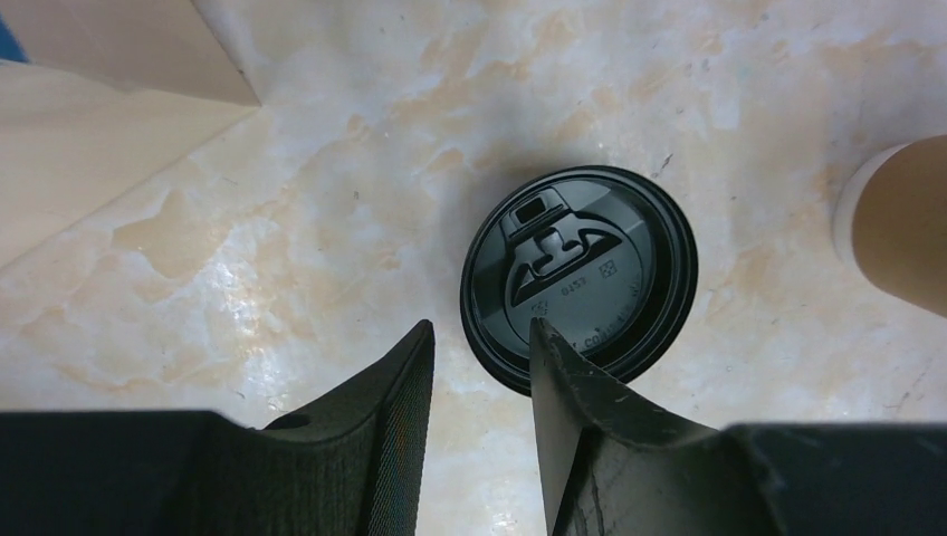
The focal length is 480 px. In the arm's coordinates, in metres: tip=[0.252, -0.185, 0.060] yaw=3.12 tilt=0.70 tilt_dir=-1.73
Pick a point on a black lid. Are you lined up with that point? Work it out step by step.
Black lid: at (580, 261)
Where the gripper would land if it went straight down: (472, 307)
Error right in the image ≈ 0.042 m
Error up in the image ≈ 0.015 m
Image right, in the arm's axes = (cos(yaw), sin(yaw)) = (cos(3.12), sin(3.12)) = (-1.000, 0.022)
Image up, in the arm's axes = (-sin(yaw), cos(yaw)) = (-0.022, -1.000)
Move = error right × image right + error up × image up = 0.042 × (-1.000, 0.022) + 0.015 × (-0.022, -1.000) = (-0.042, -0.014) m
Goal = tip + move = (0.252, -0.185) + (-0.042, -0.014) = (0.210, -0.199) m
Distance to move = √((-0.042)² + (-0.014)²) = 0.044 m
Lined up (within 0.02 m)? 0.044 ≥ 0.02, so no
